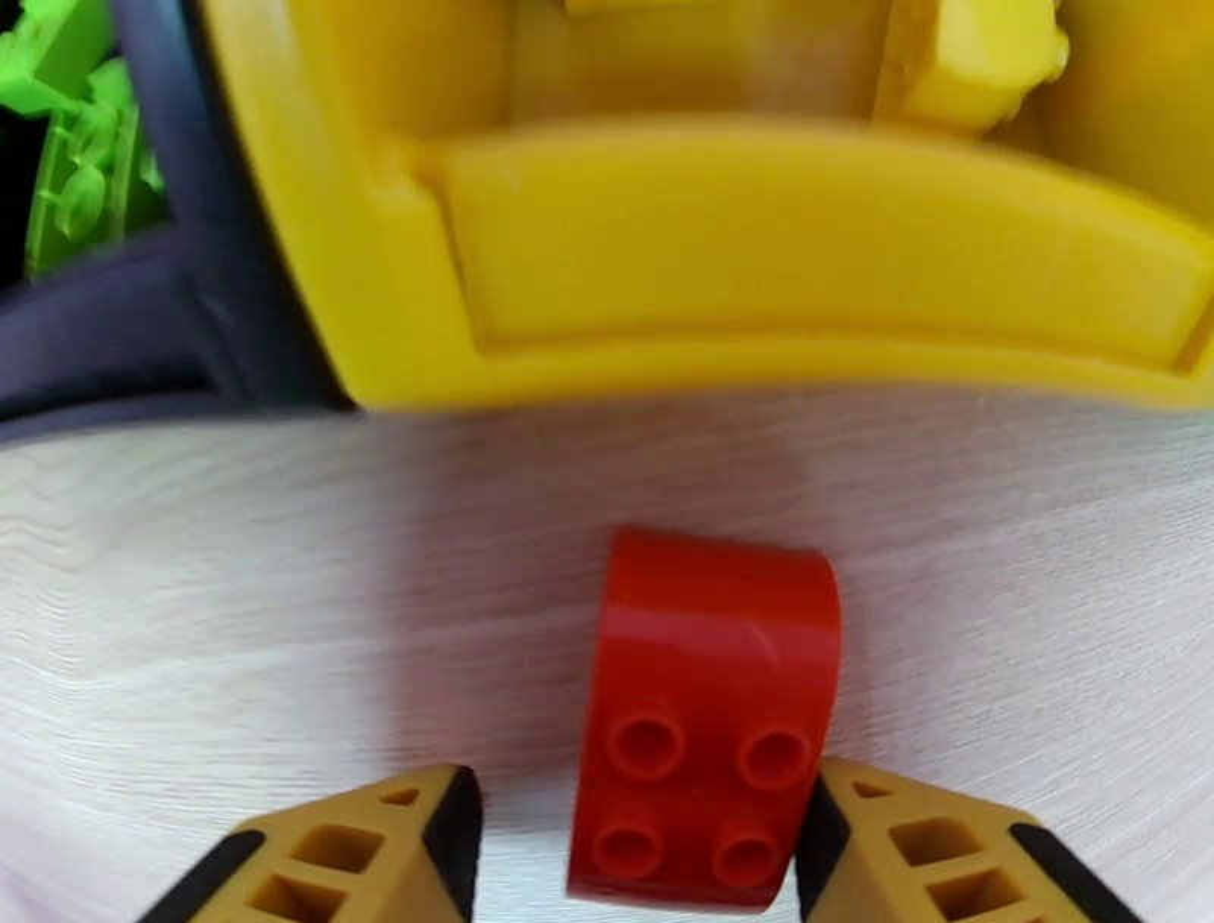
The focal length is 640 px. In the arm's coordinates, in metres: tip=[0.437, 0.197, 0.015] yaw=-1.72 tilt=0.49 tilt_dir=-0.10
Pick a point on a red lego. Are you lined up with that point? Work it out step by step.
Red lego: at (706, 714)
Spot straight below the gripper: (640, 794)
Gap right in the image ≈ 0.008 m
Gap up in the image ≈ 0.019 m
Image right, in the arm's axes = (cos(yaw), sin(yaw)) = (cos(-1.72), sin(-1.72)) = (-0.149, -0.989)
Image up, in the arm's axes = (-sin(yaw), cos(yaw)) = (0.989, -0.149)
Move = gap right × image right + gap up × image up = 0.008 × (-0.149, -0.989) + 0.019 × (0.989, -0.149) = (0.018, -0.011) m
New position = tip + move = (0.437, 0.197) + (0.018, -0.011) = (0.455, 0.186) m
Length of the move = √(0.018² + (-0.011)²) = 0.021 m
Lined up (within 0.02 m)? 0.021 ≥ 0.02, so no
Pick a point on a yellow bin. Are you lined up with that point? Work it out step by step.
Yellow bin: at (791, 258)
Spot straight below the gripper: (640, 794)
Gap right in the image ≈ 0.013 m
Gap up in the image ≈ 0.067 m
Image right, in the arm's axes = (cos(yaw), sin(yaw)) = (cos(-1.72), sin(-1.72)) = (-0.149, -0.989)
Image up, in the arm's axes = (-sin(yaw), cos(yaw)) = (0.989, -0.149)
Move = gap right × image right + gap up × image up = 0.013 × (-0.149, -0.989) + 0.067 × (0.989, -0.149) = (0.064, -0.023) m
New position = tip + move = (0.437, 0.197) + (0.064, -0.023) = (0.501, 0.174) m
Length of the move = √(0.064² + (-0.023)²) = 0.068 m
Lined up (within 0.02 m)? 0.068 ≥ 0.02, so no
